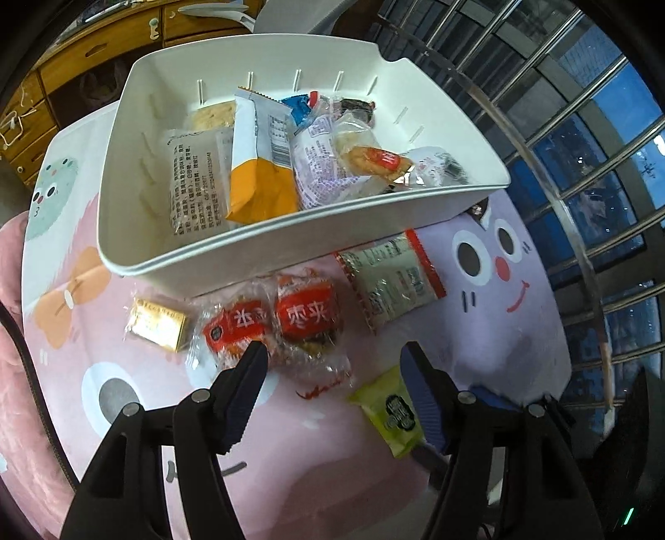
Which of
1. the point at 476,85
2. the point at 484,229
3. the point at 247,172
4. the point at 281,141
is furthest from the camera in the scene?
the point at 476,85

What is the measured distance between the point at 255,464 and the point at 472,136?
356 mm

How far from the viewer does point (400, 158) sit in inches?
6.31

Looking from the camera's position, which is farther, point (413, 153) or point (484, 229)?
point (484, 229)

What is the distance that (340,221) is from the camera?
0.136 m

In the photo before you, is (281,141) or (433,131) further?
(433,131)

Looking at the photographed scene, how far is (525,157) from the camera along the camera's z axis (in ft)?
1.123

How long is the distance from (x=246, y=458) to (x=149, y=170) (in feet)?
0.809

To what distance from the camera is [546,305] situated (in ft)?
0.962

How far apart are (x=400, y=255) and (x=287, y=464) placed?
7.52 inches

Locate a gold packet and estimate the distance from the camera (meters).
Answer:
(160,328), 0.139 meters

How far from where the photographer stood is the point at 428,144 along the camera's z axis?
263 mm

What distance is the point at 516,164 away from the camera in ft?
1.221

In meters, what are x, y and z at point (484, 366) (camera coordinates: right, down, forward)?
(0.161, 0.089, 0.224)

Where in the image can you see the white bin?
(291, 241)

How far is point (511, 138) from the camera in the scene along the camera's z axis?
13.78 inches

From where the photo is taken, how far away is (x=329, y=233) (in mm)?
151

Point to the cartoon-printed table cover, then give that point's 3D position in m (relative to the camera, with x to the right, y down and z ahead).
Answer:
(520, 332), at (0.240, 0.065, 0.255)

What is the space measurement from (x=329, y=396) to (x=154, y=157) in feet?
0.866

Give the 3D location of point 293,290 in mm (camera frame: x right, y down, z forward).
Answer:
(-23, 6, 156)
